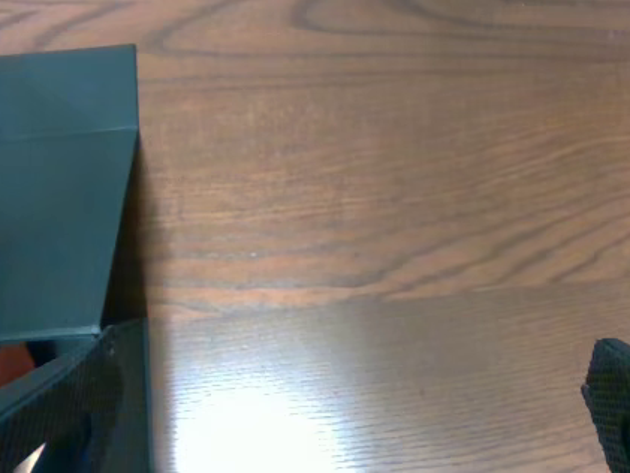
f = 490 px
Work out how far the gripper fingertips are from the lid. In centimetres, please. 40.5 cm
